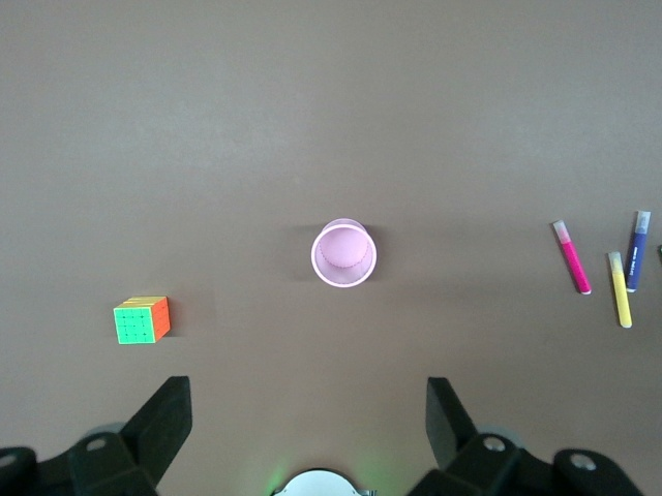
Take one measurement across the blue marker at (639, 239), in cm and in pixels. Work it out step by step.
Physical size ~ 13.0 cm
Edge pixels: (629, 291), (645, 211)
Apparent size = sqrt((645 - 629)**2 + (291 - 211)**2) = 82 px
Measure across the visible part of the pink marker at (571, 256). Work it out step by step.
Physical size ~ 12.9 cm
Edge pixels: (558, 221), (587, 294)
Apparent size = sqrt((587 - 558)**2 + (294 - 221)**2) = 79 px
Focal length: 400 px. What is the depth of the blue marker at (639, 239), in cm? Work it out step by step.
Depth = focal length * physical size / apparent size = 400 * 13.0 / 82 = 63.4 cm
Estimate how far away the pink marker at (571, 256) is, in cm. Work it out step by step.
Depth = focal length * physical size / apparent size = 400 * 12.9 / 79 = 65.3 cm
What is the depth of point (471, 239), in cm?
64.5
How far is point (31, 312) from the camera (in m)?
0.689
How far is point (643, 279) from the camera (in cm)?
64.9
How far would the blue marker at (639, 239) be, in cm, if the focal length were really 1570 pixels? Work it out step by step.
Depth = focal length * physical size / apparent size = 1570 * 13.0 / 82 = 248.9 cm
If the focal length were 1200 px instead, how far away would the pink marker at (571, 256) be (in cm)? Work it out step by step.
Depth = focal length * physical size / apparent size = 1200 * 12.9 / 79 = 195.9 cm
